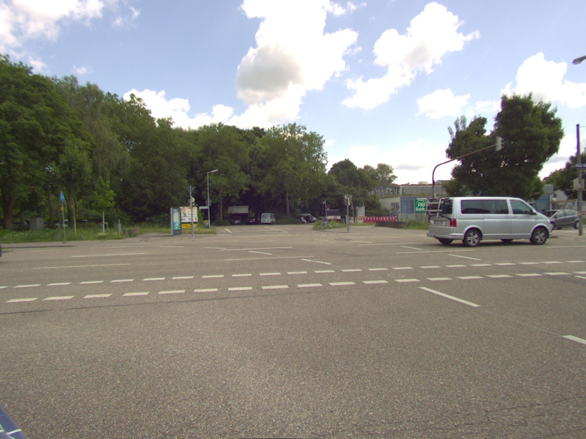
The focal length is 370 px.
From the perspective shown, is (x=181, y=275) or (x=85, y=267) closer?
(x=181, y=275)

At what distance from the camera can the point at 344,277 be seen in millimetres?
8332

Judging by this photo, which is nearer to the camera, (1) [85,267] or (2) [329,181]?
(1) [85,267]

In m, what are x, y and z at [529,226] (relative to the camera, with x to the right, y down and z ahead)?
(9.39, 0.26, 15.10)

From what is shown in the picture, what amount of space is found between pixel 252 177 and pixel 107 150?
2553 centimetres

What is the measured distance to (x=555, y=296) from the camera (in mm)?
6204

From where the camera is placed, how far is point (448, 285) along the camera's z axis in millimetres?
7281

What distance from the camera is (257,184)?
205 feet

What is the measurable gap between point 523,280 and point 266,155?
58.3 m

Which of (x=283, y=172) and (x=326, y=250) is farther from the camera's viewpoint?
(x=283, y=172)

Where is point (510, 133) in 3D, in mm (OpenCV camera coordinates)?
(18921, -7317, 32892)

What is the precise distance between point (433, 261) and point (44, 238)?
90.9ft

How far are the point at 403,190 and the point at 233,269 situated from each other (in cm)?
5609

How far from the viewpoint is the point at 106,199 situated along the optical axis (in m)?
34.5

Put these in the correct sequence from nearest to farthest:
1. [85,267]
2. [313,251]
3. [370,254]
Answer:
[85,267], [370,254], [313,251]

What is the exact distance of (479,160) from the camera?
3500 cm

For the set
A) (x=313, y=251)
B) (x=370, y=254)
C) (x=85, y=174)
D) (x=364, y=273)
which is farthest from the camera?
(x=85, y=174)

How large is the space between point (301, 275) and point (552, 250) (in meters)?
9.61

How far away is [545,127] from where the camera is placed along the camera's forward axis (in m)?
34.3

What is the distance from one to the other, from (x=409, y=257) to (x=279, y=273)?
4665mm

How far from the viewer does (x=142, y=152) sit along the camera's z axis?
57573 millimetres

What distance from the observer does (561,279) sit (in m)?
7.72

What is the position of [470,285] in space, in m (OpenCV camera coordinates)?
(3.42, 1.24, 7.29)
